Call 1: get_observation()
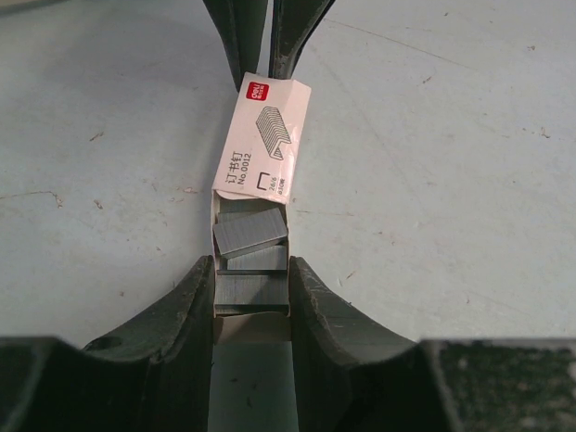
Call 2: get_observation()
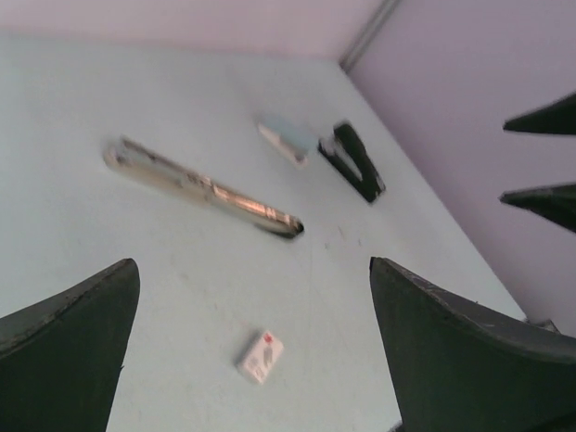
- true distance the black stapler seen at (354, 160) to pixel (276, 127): 15.4 cm
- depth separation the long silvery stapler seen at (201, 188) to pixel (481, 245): 33.7 cm
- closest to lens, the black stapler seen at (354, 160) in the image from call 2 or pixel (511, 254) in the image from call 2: the black stapler seen at (354, 160) in the image from call 2
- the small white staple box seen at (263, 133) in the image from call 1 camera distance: 15.6 cm
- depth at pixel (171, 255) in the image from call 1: 15.6 cm
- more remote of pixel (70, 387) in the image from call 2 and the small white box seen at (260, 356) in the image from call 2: the small white box seen at (260, 356) in the image from call 2
